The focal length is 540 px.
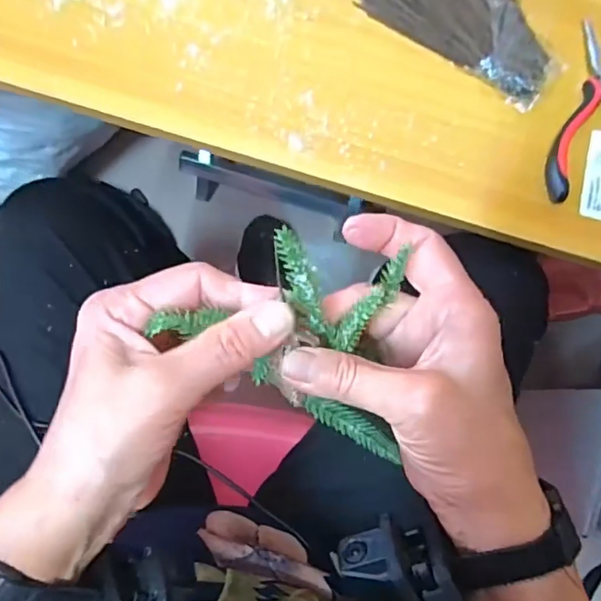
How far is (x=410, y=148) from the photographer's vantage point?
1.218 feet

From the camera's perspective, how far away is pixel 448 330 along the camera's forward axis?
22.2cm

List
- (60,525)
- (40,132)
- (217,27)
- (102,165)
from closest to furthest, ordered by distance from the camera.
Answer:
(60,525) < (217,27) < (40,132) < (102,165)

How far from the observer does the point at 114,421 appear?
192mm

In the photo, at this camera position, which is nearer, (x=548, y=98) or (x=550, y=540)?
(x=550, y=540)

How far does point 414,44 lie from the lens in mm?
380

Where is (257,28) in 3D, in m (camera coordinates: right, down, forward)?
(-0.029, -0.172, 0.371)

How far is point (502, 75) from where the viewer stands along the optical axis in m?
0.373

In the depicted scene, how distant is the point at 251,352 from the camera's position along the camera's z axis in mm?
206

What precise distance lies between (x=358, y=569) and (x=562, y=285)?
2.206ft

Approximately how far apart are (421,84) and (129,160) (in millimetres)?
582

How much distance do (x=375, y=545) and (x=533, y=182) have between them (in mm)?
270

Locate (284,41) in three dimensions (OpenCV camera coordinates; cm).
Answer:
(-1.2, -16.5, 37.2)

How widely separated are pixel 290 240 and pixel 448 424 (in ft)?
0.297

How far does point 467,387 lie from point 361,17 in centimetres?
27.7

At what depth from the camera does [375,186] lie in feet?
1.198

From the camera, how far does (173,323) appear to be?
0.217 m

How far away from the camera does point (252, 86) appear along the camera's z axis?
1.200 feet

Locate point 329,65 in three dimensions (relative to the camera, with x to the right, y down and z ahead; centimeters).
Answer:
(1.7, -15.0, 37.3)

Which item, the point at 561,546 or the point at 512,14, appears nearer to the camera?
the point at 561,546

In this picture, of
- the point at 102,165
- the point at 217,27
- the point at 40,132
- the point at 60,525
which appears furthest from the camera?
the point at 102,165

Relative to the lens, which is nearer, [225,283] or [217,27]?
[225,283]

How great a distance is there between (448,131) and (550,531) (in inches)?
10.22
